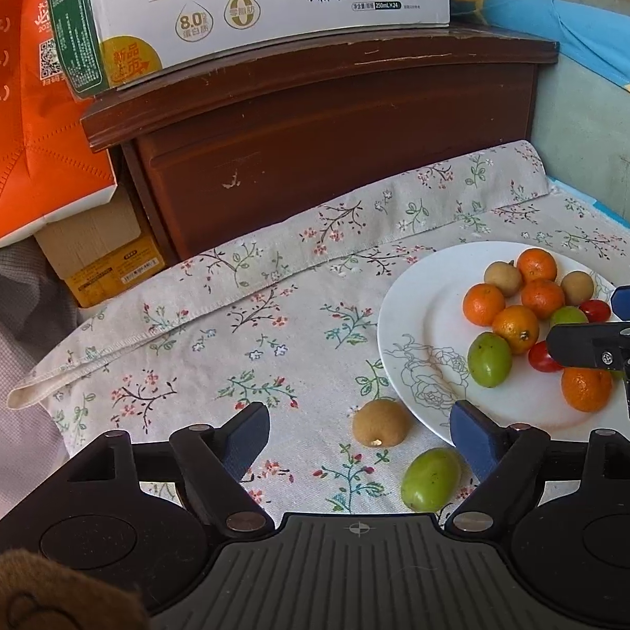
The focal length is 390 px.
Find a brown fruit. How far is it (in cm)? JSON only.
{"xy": [381, 421], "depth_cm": 20.1}
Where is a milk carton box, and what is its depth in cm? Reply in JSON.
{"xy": [257, 9], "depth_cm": 24.0}
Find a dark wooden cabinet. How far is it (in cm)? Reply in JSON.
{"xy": [339, 165], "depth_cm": 33.0}
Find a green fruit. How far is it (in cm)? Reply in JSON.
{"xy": [429, 481], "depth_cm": 17.4}
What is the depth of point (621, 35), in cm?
26.3
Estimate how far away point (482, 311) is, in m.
0.25
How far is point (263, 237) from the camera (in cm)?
30.5
